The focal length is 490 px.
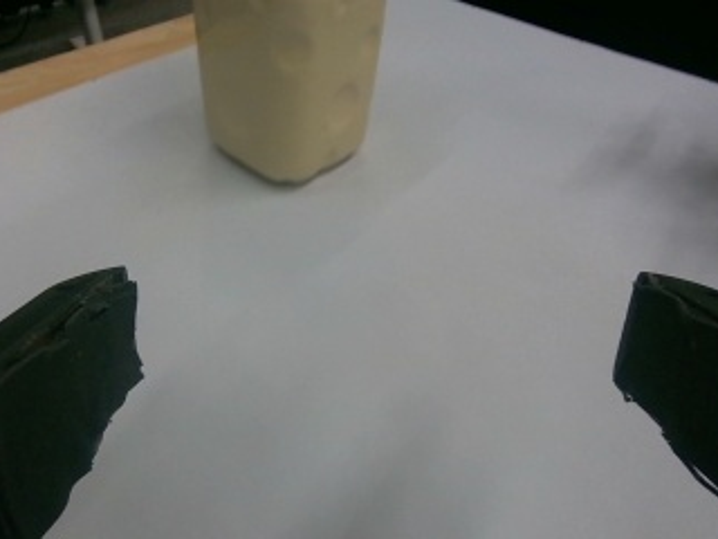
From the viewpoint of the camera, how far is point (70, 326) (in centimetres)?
6.8

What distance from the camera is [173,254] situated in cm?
24.6

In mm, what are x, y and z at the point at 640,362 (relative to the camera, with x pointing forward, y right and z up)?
(87, 48, -16)

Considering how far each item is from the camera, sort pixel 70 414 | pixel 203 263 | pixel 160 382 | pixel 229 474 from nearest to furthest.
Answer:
pixel 70 414 → pixel 229 474 → pixel 160 382 → pixel 203 263

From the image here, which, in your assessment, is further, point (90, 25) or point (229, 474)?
point (90, 25)

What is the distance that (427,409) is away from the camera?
0.209 metres

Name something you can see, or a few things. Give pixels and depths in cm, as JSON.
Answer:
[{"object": "cup", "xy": [290, 86], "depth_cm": 24.0}]

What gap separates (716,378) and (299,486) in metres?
0.145

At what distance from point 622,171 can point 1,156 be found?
41.0 cm

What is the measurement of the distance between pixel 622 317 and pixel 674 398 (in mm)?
200

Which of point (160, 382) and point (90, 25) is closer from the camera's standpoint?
point (160, 382)

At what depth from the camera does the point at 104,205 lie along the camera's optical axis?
263 mm

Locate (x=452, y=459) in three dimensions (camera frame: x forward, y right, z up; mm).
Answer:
(195, 37, -75)

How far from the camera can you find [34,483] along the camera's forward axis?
0.060 metres

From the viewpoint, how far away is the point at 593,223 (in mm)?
312

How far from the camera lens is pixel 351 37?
0.247 meters

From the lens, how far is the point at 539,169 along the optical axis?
0.346 meters

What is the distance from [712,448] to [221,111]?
0.865 ft
